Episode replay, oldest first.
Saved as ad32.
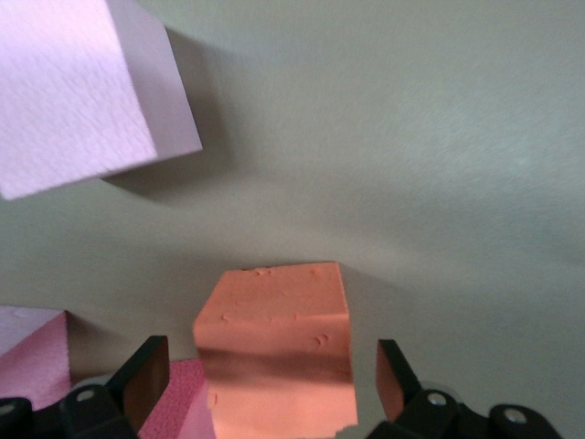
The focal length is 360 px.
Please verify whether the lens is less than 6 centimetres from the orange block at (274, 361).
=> No.
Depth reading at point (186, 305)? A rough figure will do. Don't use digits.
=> Twenty centimetres.
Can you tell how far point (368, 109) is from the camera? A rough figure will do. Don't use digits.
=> Seventeen centimetres.
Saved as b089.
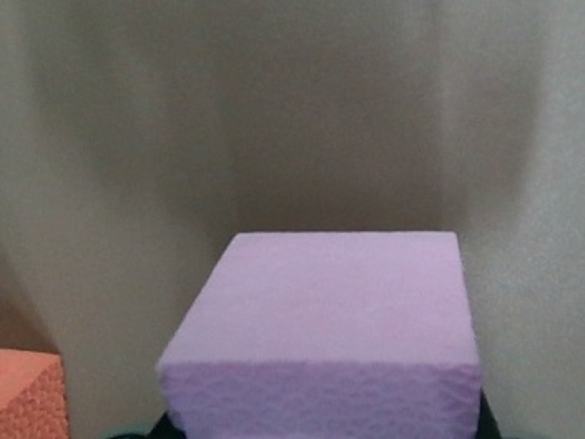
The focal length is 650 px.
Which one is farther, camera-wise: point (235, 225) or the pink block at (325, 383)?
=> Point (235, 225).
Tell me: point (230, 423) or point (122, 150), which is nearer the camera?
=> Point (230, 423).
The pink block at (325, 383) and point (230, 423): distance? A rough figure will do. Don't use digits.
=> Two centimetres.
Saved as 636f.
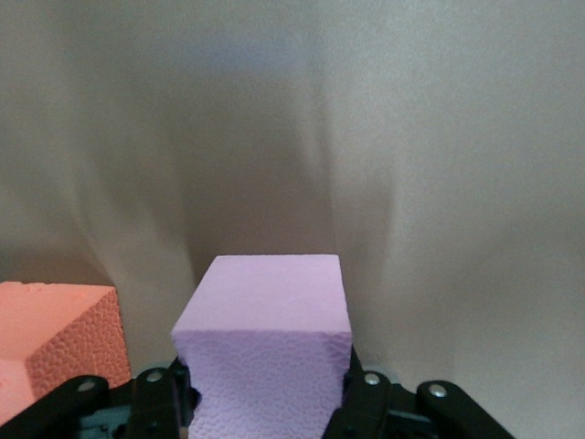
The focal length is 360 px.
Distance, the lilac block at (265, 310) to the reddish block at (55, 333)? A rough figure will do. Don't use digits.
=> Nine centimetres.
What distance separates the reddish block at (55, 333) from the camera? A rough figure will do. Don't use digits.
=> Fourteen centimetres.
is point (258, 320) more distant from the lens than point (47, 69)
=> No.
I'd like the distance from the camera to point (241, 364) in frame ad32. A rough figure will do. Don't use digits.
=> Fourteen centimetres.
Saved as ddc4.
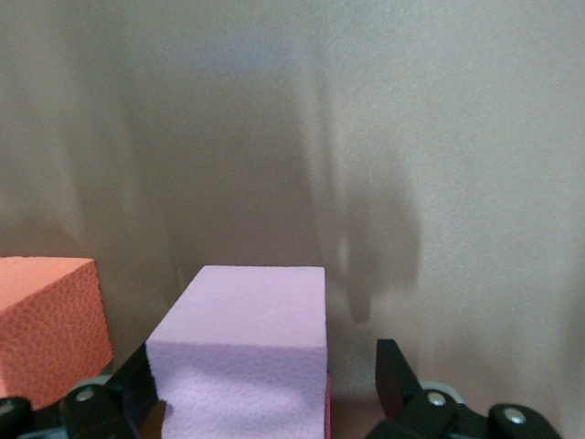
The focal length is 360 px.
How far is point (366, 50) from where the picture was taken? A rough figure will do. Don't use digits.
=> Fourteen centimetres.
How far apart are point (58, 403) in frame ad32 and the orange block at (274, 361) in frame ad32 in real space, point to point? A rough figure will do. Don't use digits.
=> Seven centimetres.
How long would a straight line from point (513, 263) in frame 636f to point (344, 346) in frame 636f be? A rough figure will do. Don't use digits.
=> Ten centimetres.
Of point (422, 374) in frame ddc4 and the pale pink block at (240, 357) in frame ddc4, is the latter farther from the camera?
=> No.
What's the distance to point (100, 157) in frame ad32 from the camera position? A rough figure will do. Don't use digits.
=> Twelve centimetres.
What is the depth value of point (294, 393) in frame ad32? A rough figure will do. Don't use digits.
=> Fourteen centimetres.
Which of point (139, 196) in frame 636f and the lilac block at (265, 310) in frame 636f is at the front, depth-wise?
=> The lilac block at (265, 310) in frame 636f.
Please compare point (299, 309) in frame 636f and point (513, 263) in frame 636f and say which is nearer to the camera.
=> Point (299, 309) in frame 636f.
